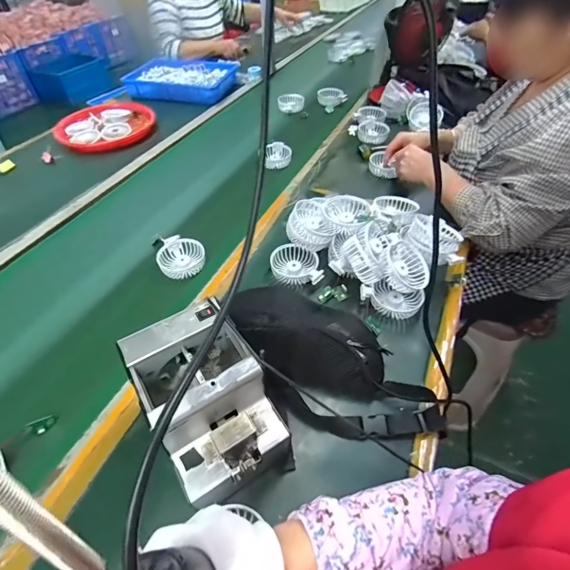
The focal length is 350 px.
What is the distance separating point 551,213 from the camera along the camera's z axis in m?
0.593

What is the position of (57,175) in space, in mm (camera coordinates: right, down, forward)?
(-644, -311, 986)

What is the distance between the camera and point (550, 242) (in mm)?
698

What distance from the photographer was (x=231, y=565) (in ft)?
0.853

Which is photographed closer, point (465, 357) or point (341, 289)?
point (341, 289)

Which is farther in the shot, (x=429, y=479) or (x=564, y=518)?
(x=429, y=479)

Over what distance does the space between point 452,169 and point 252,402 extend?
61.1cm

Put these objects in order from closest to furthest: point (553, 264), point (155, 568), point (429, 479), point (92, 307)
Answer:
point (155, 568) < point (429, 479) < point (92, 307) < point (553, 264)

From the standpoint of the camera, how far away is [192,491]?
0.365m

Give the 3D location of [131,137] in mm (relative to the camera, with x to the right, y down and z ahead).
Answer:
(-465, -449, 1055)

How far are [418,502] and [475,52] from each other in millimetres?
1537

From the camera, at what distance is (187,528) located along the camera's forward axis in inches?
10.15

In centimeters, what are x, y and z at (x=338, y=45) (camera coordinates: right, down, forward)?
(23.7, -106.6, 153.9)

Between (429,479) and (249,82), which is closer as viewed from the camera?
(429,479)

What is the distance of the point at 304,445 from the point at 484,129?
2.391 feet

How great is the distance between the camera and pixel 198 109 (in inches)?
48.00

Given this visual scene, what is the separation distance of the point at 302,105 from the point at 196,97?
0.359 metres

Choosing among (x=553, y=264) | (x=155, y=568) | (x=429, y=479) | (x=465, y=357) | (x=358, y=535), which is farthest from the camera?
(x=465, y=357)

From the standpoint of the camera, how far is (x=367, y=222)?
587 mm

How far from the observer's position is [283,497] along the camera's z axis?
1.482 ft

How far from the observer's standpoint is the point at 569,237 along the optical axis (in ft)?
2.283

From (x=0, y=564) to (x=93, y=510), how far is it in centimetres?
9.9

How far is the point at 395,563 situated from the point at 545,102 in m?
0.716
